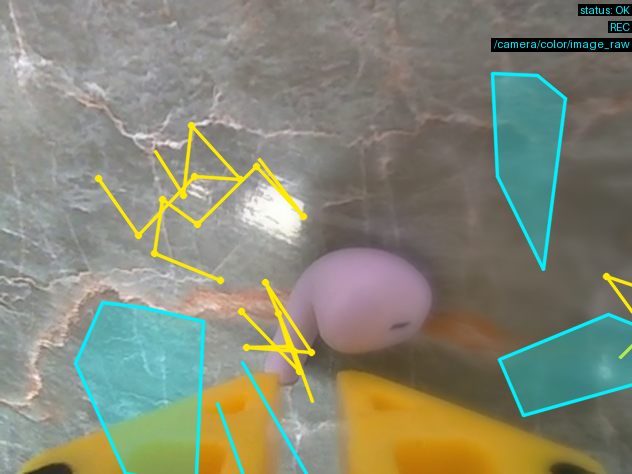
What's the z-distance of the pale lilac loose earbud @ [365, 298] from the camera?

Maybe 8.1 centimeters.

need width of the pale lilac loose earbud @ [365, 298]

1.4 centimeters, roughly.

